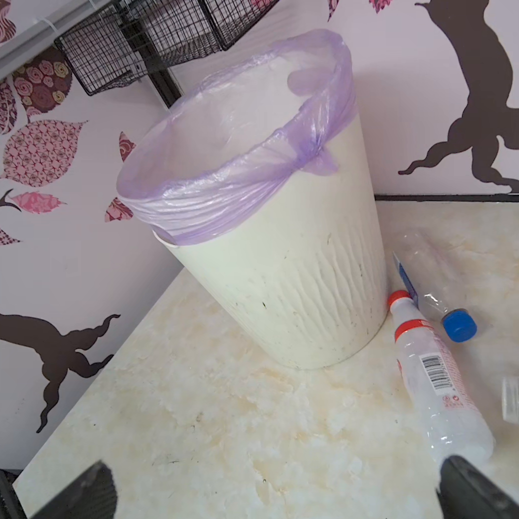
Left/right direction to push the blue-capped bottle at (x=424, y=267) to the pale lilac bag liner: left.
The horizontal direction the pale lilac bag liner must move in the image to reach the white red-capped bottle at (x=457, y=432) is right.
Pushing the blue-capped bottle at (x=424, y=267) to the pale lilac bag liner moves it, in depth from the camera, closer
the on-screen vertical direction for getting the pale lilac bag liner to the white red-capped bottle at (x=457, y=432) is down
